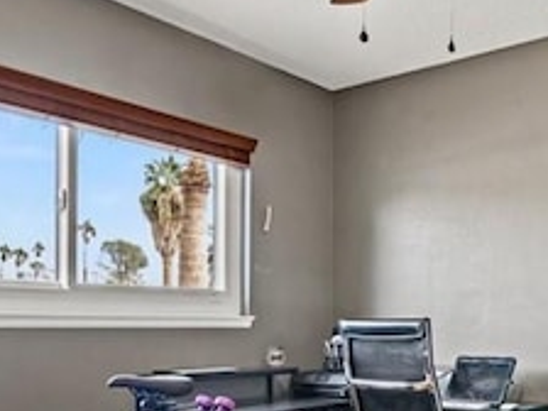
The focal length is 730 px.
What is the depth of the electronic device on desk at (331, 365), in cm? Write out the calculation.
Endpoints: (331, 331), (331, 397)
Real size ≈ 33.6 cm
Apparent size = 397 − 331 = 66 px
Distance from the camera = focal length × real size / apparent size = 730 × 33.6 / 66 = 371.6 cm
